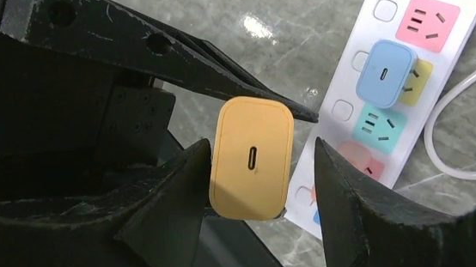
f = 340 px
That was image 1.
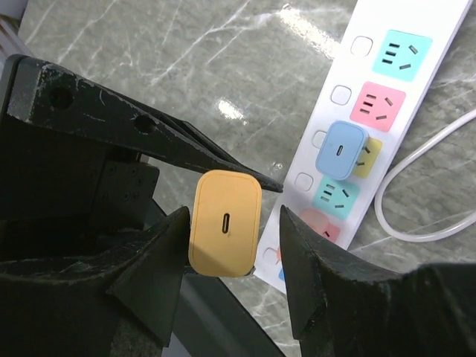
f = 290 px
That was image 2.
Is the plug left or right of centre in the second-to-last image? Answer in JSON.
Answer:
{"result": "right"}
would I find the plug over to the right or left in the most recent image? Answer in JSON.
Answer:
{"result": "right"}
